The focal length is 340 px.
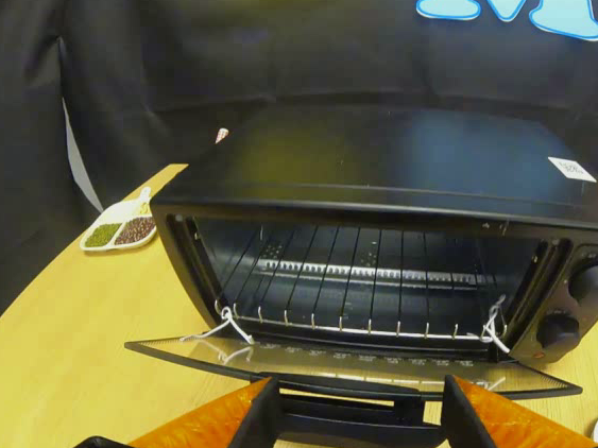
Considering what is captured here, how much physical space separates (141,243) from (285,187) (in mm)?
342

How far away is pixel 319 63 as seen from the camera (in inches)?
22.51

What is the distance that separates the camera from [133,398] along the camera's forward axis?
26.0 centimetres

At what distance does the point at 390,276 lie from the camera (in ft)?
1.077

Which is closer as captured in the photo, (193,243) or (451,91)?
(193,243)

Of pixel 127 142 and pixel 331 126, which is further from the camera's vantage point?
pixel 127 142

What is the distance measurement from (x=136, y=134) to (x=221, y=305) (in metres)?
0.685

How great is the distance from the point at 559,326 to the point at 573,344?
29mm

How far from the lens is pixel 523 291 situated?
0.605ft

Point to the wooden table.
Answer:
(55, 365)

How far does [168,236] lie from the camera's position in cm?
22.6

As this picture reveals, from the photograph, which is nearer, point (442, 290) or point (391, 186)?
point (391, 186)

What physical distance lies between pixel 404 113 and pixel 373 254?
173 mm

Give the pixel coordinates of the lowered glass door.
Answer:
(348, 365)

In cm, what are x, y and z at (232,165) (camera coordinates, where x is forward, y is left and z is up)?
(23.9, 4.9, 4.8)

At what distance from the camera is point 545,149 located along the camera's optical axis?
227 mm

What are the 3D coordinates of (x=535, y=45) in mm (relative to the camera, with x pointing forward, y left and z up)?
(416, -391, 385)

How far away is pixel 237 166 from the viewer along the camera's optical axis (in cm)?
23.5

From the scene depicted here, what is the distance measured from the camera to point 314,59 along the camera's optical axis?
57.0 centimetres
